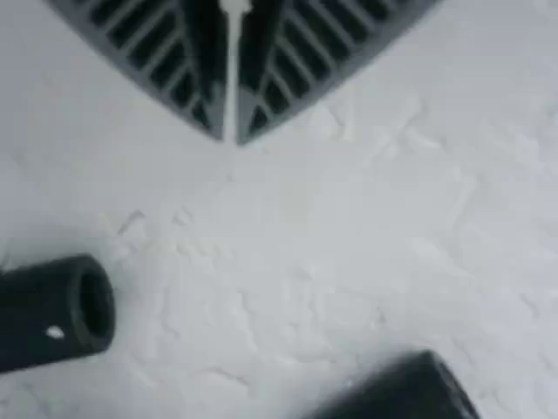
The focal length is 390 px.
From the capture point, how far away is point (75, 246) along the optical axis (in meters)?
0.16

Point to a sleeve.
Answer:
(57, 309)
